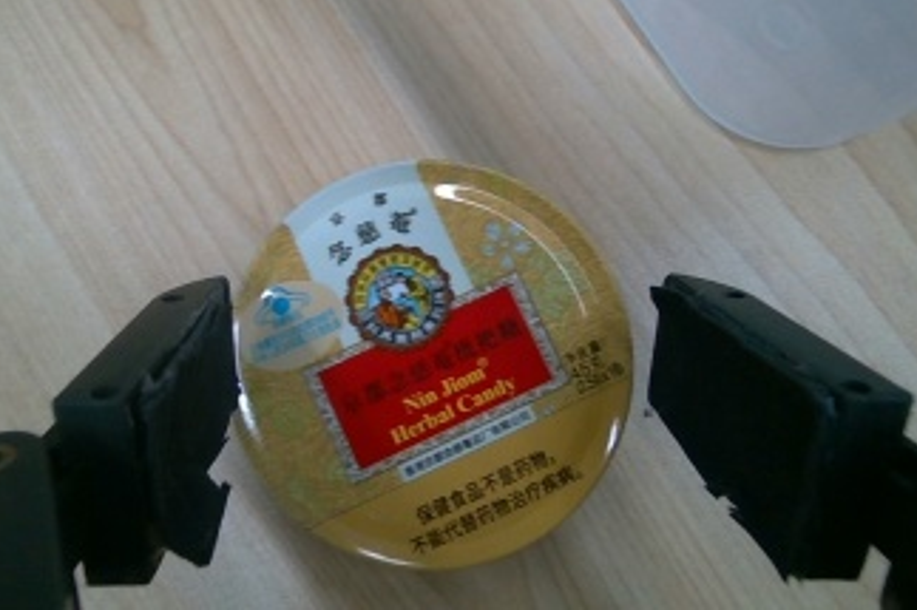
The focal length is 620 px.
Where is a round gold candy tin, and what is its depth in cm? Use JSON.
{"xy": [435, 330], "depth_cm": 10.4}
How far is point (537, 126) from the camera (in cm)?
13.4
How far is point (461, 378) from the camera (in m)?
0.104
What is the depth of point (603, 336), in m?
0.102
